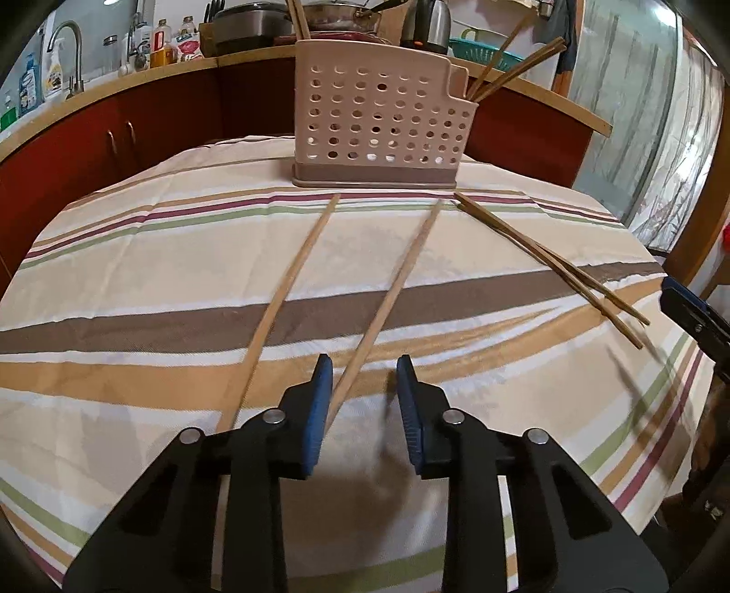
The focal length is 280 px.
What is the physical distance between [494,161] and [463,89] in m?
0.430

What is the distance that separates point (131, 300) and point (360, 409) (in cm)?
16.1

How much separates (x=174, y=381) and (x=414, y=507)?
0.409ft

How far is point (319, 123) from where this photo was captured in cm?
21.4

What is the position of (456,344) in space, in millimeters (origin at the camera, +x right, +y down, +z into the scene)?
(50, 27, 148)

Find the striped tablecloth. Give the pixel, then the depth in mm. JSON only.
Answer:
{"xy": [136, 273], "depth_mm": 155}

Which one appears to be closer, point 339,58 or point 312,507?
point 312,507

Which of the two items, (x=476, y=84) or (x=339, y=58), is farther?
(x=476, y=84)

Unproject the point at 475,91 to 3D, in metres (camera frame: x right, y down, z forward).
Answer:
(0.111, -0.206, 0.215)

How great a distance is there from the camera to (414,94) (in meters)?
0.203

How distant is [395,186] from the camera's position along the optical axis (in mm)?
272

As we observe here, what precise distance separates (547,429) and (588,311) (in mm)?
125

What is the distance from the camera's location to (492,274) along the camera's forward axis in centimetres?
19.5

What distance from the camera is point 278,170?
28.1 cm

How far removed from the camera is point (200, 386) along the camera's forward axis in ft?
0.372

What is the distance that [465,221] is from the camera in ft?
0.798

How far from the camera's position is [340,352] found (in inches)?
5.39

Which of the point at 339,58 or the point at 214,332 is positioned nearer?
the point at 214,332

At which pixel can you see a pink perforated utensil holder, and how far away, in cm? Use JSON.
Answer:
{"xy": [378, 122], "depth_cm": 22.1}
